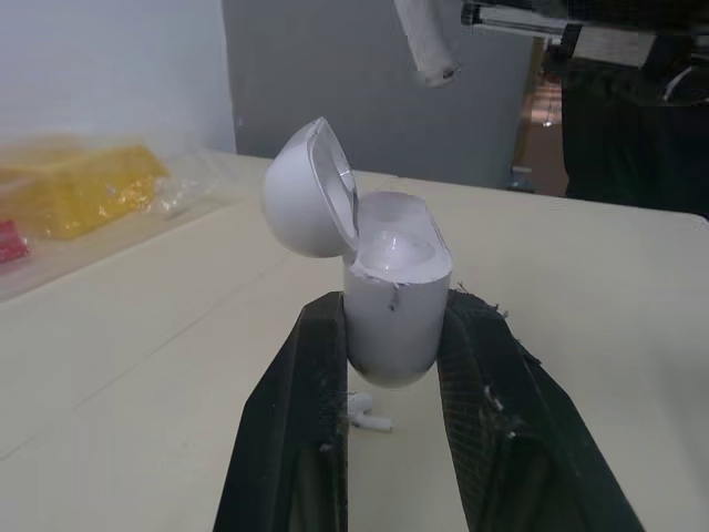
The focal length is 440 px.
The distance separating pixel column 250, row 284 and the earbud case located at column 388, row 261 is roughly 30.7 centimetres.
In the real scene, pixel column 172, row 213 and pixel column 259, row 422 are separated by 47.9 centimetres, point to point.
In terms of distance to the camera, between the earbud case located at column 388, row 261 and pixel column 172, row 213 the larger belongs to pixel column 172, row 213.
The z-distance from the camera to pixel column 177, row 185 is 50.1 centimetres.
